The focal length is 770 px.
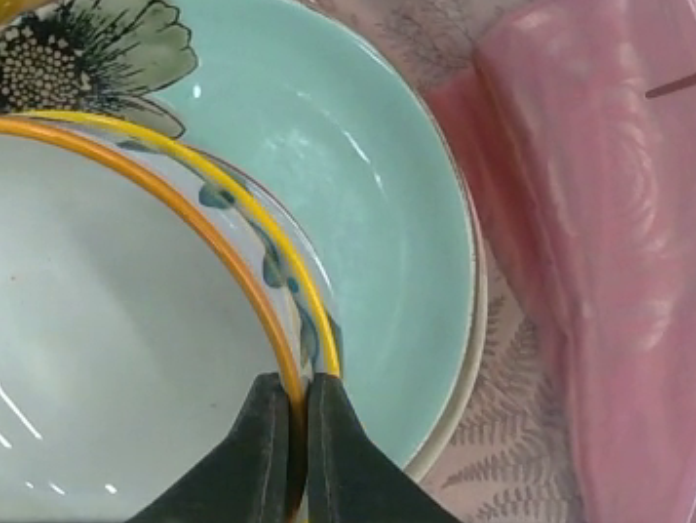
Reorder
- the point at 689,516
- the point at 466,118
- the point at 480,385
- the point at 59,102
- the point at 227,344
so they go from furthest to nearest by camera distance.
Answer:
1. the point at 480,385
2. the point at 466,118
3. the point at 59,102
4. the point at 689,516
5. the point at 227,344

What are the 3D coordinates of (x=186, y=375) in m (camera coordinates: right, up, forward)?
(-0.036, -0.025, 0.166)

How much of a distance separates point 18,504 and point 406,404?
13.4 centimetres

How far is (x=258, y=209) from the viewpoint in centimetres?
15.5

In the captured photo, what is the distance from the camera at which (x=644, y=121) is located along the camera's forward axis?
339mm

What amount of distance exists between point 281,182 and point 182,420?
114 mm

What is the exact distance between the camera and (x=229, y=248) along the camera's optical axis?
12.7 cm

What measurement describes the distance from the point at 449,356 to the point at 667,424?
0.135 m

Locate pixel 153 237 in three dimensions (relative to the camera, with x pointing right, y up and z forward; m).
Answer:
(-0.040, 0.005, 0.154)

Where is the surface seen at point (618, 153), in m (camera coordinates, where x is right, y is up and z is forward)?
(0.116, 0.046, 0.337)

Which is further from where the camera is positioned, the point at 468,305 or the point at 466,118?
the point at 466,118

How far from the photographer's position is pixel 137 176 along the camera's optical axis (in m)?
0.128

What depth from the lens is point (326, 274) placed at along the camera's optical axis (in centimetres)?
26.2

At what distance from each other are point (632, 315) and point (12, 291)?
26.5cm

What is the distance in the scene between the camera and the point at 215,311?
15.7 cm

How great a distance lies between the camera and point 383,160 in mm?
260

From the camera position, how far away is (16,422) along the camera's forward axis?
169 millimetres

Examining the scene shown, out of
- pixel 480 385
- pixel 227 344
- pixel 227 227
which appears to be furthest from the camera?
pixel 480 385

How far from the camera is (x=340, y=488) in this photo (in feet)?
0.286

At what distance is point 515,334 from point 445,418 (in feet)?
0.311

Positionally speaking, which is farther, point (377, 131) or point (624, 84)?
point (624, 84)

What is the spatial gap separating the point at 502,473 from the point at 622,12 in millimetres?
210

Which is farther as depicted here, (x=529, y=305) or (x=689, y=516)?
(x=529, y=305)
